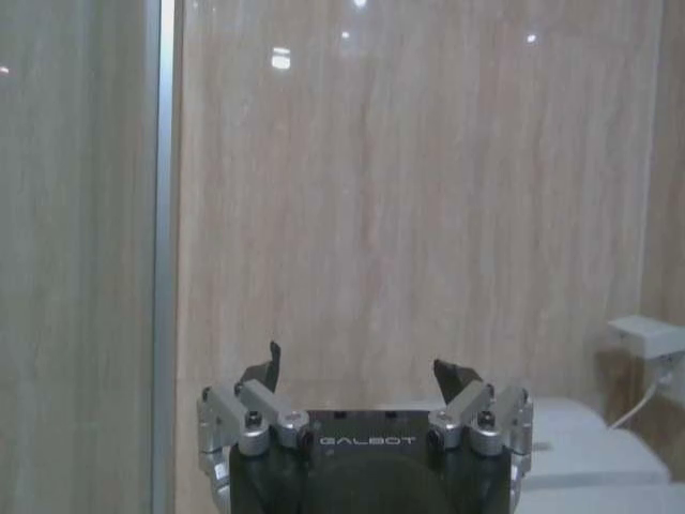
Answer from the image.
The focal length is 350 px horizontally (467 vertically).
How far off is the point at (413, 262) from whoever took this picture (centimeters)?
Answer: 69.4 centimeters
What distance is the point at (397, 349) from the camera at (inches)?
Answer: 27.0 inches
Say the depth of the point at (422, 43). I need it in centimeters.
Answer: 70.2 centimeters
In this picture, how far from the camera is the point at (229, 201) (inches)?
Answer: 24.9 inches
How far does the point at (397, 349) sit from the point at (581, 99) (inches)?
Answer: 23.2 inches
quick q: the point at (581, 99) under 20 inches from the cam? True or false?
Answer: False
